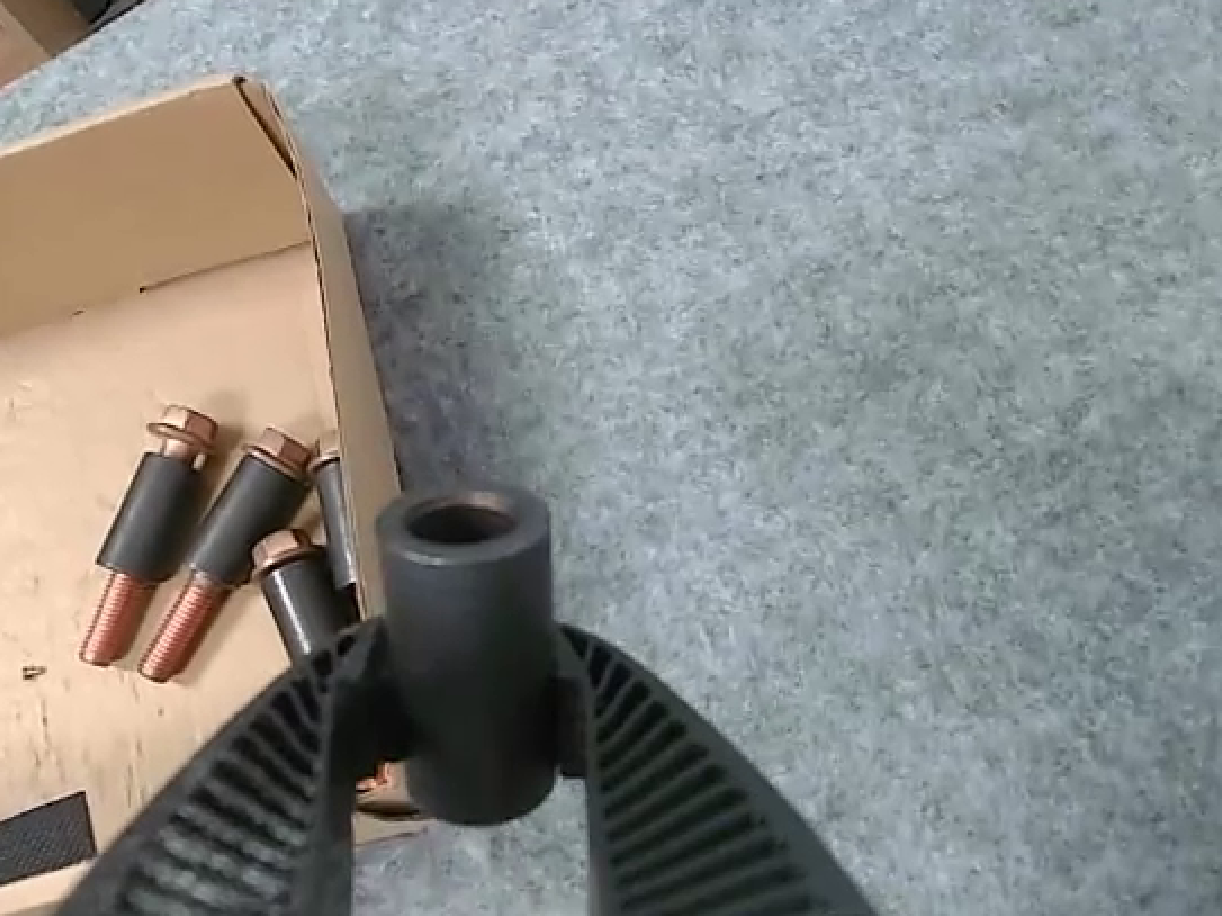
Hey, how wide's the black sleeve at (x=469, y=642)?
About 0.8in
Of the cardboard box at (x=106, y=192) and the black sleeve at (x=469, y=642), which has the smaller depth?
The black sleeve
Compute the real length of the black sleeve at (x=469, y=642).
About 1.6in
Q: distance between the black sleeve at (x=469, y=642) and the cardboard box at (x=106, y=192)?
About 9.1in
